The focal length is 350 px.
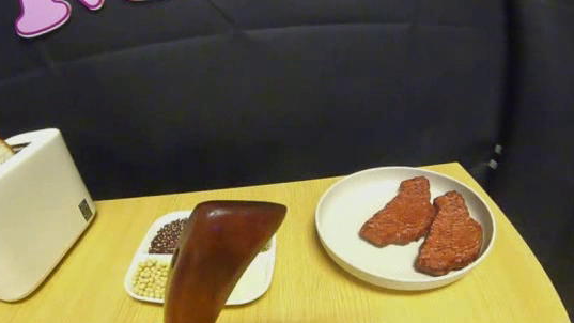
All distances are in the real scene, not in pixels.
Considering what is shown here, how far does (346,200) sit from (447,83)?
34.8 cm

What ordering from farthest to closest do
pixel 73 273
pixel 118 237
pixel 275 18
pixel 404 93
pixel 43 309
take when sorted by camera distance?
pixel 404 93 → pixel 275 18 → pixel 118 237 → pixel 73 273 → pixel 43 309

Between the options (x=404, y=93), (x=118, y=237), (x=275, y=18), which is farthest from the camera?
(x=404, y=93)

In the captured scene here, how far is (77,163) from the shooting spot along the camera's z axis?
55.3 cm

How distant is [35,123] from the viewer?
505mm

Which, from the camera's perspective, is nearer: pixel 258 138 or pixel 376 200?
pixel 376 200

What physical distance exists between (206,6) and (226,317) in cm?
46.9

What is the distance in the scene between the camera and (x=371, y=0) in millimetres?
488

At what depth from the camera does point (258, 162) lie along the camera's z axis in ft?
1.953

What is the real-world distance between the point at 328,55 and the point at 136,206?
0.400 m

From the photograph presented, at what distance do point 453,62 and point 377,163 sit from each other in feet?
0.851

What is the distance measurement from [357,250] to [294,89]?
31.5 centimetres

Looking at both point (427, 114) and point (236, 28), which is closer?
point (236, 28)

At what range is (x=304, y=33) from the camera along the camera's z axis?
1.651ft

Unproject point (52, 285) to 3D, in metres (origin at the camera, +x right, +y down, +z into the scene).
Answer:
(-0.267, 0.169, 0.311)

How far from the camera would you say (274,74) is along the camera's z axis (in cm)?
52.8

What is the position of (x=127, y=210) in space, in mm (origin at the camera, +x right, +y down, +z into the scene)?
(-232, 82, 461)

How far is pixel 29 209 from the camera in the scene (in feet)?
1.007

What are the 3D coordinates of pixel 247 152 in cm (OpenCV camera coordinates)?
(-6.7, -1.7, 58.4)

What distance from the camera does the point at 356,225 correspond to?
0.375 metres

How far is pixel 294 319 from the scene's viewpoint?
10.68 inches

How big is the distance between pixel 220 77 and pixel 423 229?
0.382 meters

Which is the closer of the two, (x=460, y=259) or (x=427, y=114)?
(x=460, y=259)
